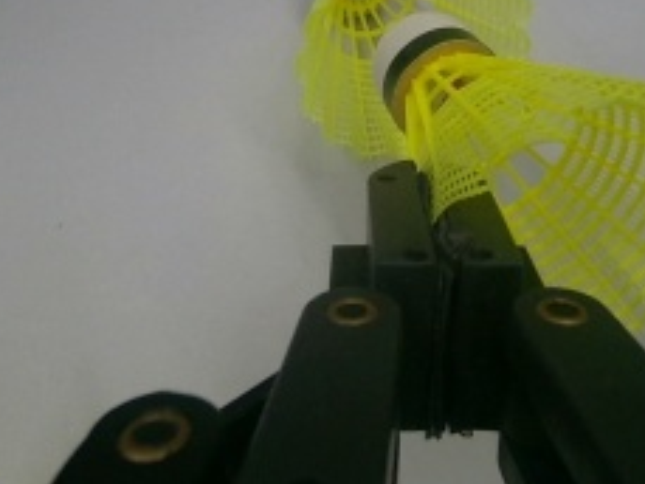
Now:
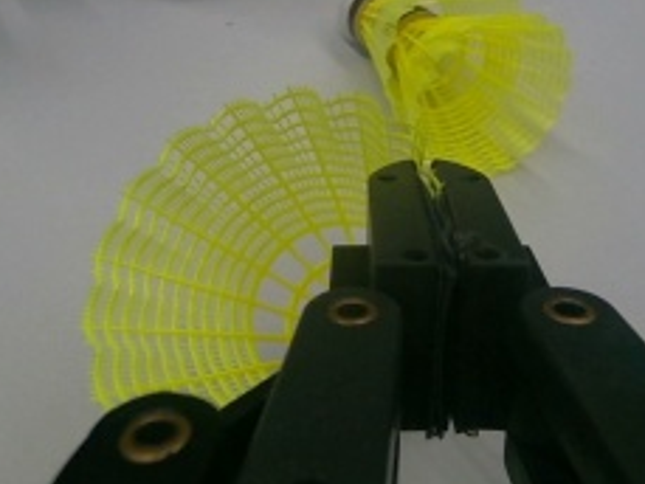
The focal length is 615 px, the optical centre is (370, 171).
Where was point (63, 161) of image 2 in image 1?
out of view
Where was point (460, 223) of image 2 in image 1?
on the gripper
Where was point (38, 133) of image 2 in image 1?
out of view
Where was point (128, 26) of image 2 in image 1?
out of view
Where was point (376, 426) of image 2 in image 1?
on the gripper
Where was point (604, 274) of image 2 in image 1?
hidden
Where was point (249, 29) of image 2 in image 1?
out of view
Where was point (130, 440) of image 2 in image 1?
on the gripper
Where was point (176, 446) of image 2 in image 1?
on the gripper
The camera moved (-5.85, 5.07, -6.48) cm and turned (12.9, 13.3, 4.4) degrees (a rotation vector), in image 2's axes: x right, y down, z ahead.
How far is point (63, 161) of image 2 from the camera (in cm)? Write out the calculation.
In image 1: out of view, so can't triangulate
Estimated depth ≈ 21.0 cm
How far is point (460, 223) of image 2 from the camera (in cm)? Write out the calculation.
In image 1: it moves with the camera, so can't triangulate
Estimated depth ≈ 9.0 cm
